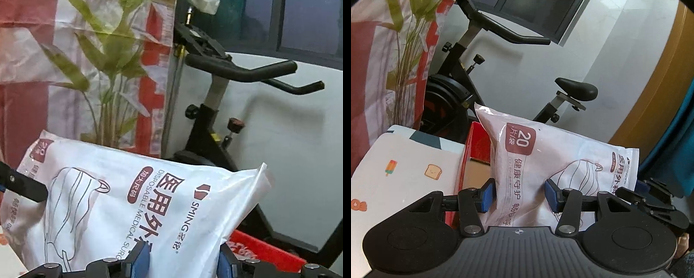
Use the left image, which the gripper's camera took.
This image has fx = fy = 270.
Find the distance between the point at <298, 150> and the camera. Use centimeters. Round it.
~97 centimeters

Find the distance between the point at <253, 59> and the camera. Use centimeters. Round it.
~108 centimeters

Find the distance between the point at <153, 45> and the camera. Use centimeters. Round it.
~76 centimeters

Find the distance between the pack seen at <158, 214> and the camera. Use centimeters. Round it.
~15 centimeters

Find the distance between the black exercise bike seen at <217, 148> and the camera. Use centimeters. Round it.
~89 centimeters

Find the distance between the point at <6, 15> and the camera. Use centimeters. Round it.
~43 centimeters

